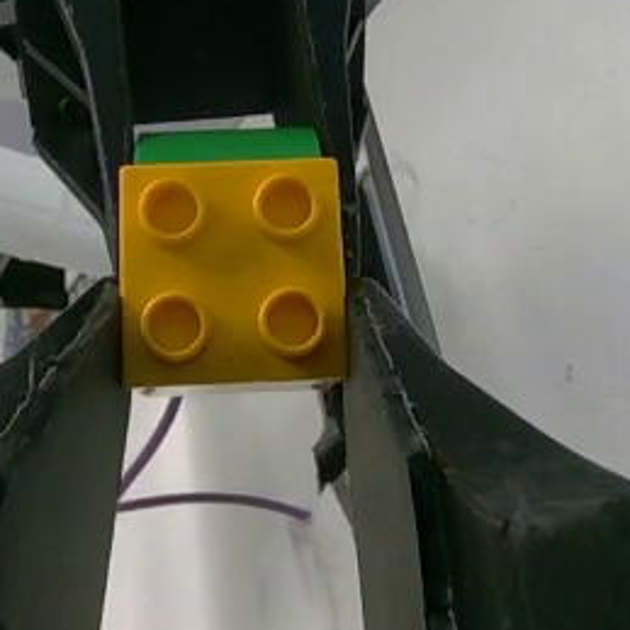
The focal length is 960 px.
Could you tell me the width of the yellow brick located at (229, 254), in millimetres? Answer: about 31 mm
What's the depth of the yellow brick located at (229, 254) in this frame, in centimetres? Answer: about 13.2 cm
